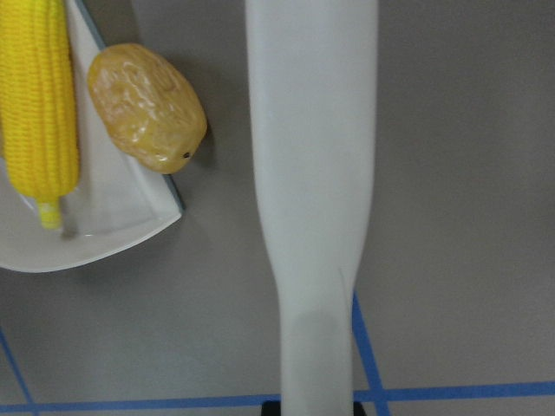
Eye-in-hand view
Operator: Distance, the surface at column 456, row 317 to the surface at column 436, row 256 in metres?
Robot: 0.044 metres or so.
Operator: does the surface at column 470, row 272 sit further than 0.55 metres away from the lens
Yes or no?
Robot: No
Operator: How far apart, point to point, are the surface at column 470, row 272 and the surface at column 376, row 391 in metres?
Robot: Straight line: 0.117 metres.
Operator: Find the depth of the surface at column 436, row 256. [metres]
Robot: Approximately 0.259 metres.
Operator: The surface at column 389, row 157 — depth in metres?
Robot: Roughly 0.252 metres from the viewpoint.
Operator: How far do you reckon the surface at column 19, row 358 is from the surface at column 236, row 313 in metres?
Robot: That's roughly 0.288 metres.
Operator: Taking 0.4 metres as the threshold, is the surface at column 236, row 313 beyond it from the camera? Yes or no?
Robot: No
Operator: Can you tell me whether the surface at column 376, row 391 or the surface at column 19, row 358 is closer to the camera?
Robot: That would be the surface at column 376, row 391.
